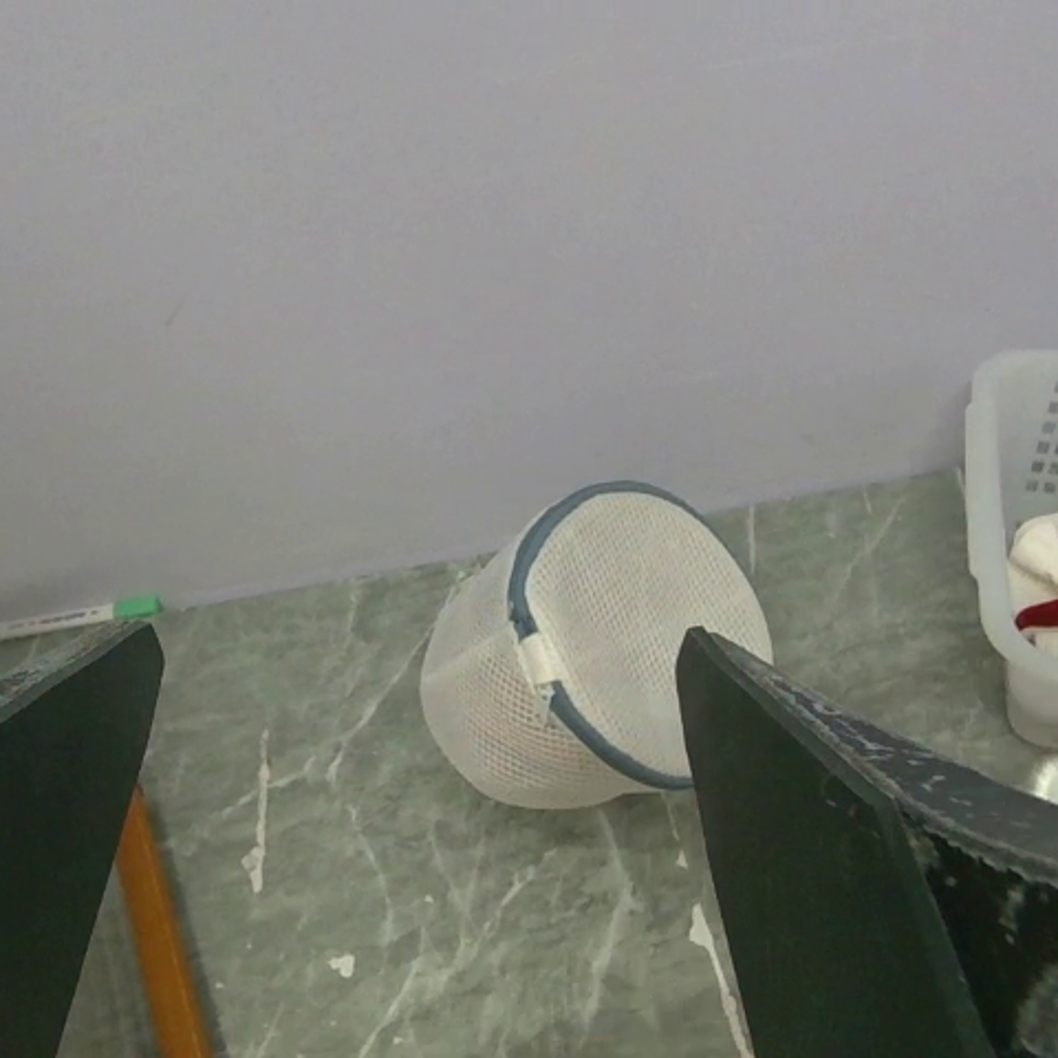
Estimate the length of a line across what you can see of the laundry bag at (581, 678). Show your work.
Physical size ≈ 18.7 cm
Opposite edges: (470, 780), (725, 549)
Apparent size = √((725 − 470)² + (780 − 549)²) = 344 px
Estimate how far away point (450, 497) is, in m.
0.646
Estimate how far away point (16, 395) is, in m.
0.562
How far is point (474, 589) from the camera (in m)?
0.513
